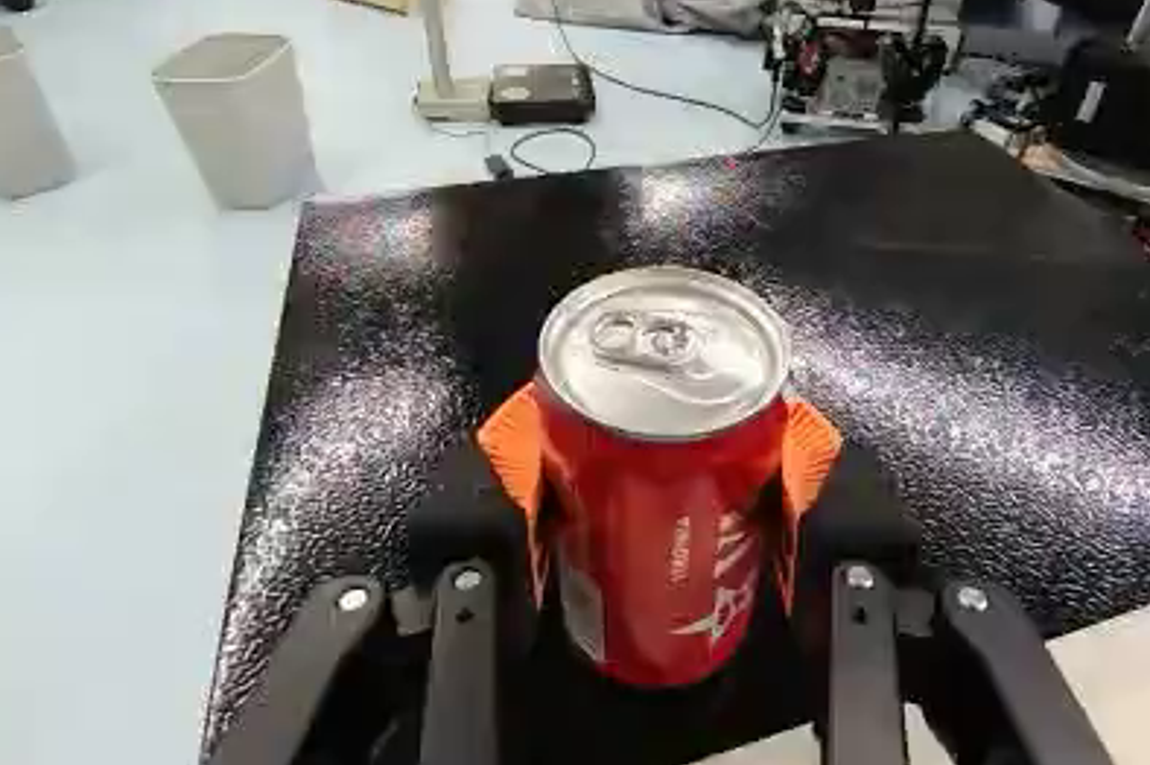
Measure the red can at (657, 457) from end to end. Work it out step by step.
True size ≈ 11.7 cm
Opposite edges: (645, 685), (668, 268)
Apparent size = sqrt((668 - 645)^2 + (685 - 268)^2) = 418 px
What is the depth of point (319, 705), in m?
0.103
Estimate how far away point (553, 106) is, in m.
2.344
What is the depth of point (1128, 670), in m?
0.212
